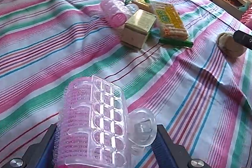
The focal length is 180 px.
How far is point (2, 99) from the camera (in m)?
0.144
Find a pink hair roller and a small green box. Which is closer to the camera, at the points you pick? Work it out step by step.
Pink hair roller: pixel (92, 126), depth ≈ 9.1 cm
Small green box: pixel (139, 27), depth ≈ 21.3 cm
Compare the depths: 9.1 < 21.3
Closer: pink hair roller
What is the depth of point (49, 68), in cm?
18.4
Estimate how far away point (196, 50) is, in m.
0.264
